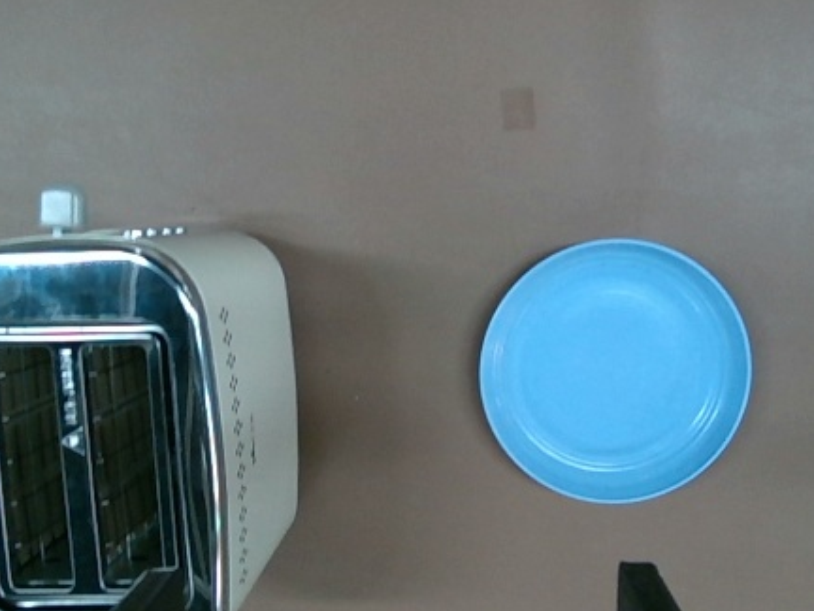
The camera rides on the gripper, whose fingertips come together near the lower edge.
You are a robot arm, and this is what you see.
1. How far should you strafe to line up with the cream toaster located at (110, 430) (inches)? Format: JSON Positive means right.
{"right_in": -7.0}
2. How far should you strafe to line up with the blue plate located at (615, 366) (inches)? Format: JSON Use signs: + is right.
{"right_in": 5.2}
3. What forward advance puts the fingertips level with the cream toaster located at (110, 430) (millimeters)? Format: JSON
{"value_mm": 234}
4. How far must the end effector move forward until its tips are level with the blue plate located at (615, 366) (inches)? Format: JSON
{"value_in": 15.3}
